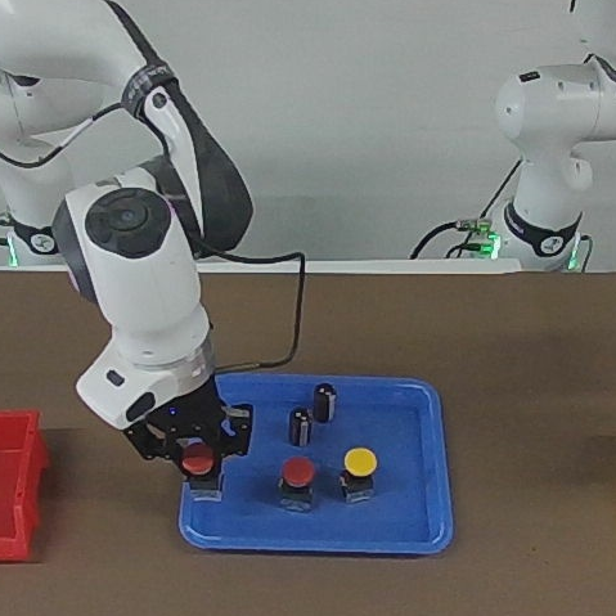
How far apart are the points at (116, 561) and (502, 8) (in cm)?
129.9
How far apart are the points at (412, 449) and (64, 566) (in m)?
0.467
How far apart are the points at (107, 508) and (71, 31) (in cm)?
54.1
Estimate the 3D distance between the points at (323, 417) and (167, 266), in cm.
47.5
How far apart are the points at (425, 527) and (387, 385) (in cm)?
21.4
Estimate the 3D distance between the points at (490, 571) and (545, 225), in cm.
62.2
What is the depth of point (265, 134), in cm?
175.4
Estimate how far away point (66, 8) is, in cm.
69.9
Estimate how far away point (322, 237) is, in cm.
200.7
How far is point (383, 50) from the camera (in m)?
1.604
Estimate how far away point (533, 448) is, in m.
1.062
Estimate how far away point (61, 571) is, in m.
0.946
